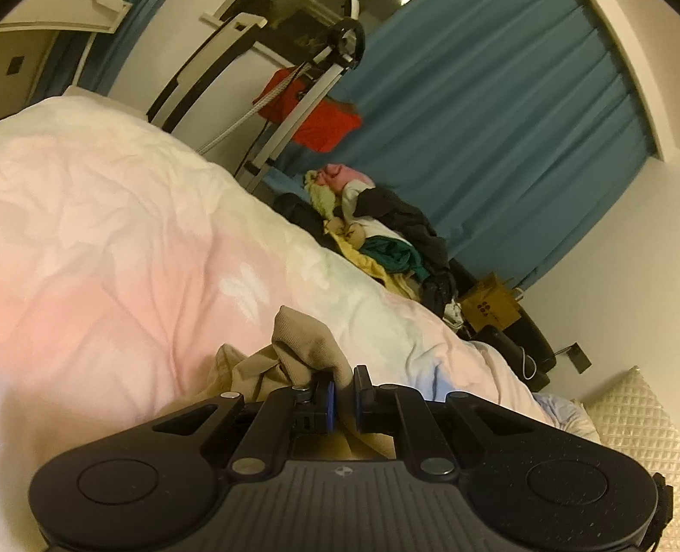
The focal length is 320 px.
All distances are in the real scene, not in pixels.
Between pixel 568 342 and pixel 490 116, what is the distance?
1.296 meters

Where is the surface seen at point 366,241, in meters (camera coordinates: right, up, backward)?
(0.093, 0.124, -1.148)

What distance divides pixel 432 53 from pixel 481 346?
1249 millimetres

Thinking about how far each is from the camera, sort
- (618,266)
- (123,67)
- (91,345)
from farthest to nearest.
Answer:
(618,266) > (123,67) > (91,345)

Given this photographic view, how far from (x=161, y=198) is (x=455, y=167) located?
4.793 ft

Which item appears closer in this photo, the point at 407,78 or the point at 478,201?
the point at 407,78

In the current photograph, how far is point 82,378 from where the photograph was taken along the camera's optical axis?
5.29 inches

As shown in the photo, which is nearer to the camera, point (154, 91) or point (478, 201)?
point (154, 91)

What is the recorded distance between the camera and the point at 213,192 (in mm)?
380

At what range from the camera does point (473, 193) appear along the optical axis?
59.45 inches

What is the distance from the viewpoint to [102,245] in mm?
208

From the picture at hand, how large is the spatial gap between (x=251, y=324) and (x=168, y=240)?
0.380ft

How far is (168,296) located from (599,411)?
165.7 cm

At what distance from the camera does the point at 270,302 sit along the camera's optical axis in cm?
32.0

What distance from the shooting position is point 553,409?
0.950 m

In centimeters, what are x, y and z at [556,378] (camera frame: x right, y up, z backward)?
(120.0, -55.0, -142.3)

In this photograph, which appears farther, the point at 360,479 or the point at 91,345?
the point at 91,345

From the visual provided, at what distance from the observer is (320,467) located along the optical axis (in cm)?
5.8

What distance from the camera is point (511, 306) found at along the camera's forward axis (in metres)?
1.557

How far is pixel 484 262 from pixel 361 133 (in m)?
1.023

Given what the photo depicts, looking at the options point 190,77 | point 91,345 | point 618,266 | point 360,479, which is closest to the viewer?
point 360,479

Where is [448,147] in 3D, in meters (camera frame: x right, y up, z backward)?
(0.520, 0.625, -1.406)

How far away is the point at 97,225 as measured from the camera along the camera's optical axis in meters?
0.214
